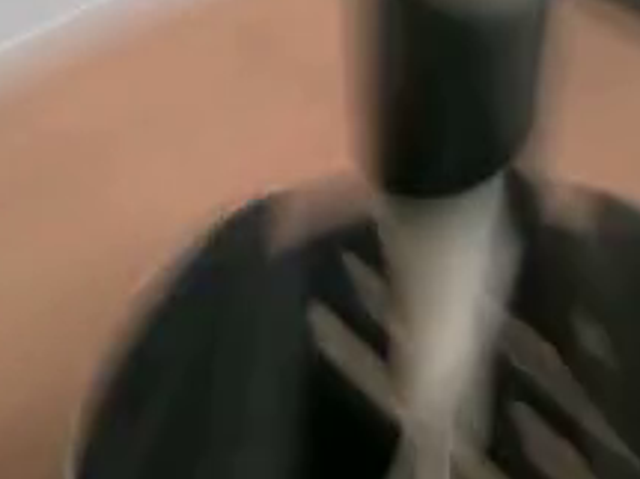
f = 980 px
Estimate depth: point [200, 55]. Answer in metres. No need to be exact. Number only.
0.63
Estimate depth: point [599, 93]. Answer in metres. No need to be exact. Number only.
0.56
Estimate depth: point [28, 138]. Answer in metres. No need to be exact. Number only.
0.58
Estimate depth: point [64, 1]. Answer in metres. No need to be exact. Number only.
0.63
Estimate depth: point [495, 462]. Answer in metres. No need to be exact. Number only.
0.18
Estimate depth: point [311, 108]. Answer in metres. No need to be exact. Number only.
0.59
